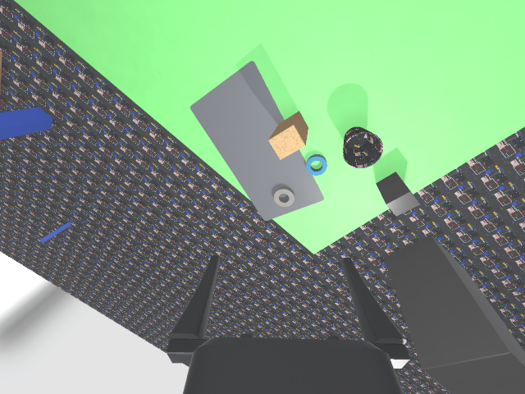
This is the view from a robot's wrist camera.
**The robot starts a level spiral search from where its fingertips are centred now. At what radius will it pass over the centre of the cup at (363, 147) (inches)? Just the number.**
5.2

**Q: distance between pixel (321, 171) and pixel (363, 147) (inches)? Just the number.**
4.7

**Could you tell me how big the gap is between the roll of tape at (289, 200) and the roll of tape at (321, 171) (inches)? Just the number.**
3.1

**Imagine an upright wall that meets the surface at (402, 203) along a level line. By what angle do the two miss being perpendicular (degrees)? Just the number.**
0

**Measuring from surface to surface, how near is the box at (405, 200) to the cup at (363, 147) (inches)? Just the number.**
4.0

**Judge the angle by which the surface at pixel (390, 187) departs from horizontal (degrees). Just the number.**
90

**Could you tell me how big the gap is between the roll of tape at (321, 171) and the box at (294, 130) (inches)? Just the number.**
2.8

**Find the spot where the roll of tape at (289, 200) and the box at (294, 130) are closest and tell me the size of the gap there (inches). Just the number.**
5.7

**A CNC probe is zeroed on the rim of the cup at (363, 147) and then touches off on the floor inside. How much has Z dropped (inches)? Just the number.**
3.9

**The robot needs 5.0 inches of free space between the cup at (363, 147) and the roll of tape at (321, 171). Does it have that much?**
no

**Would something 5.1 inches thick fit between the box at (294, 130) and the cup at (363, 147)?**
no

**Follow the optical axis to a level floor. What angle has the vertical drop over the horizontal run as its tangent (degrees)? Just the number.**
57

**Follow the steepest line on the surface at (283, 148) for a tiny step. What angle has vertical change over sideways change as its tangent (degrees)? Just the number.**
0

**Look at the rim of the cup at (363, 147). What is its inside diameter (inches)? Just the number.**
3.0

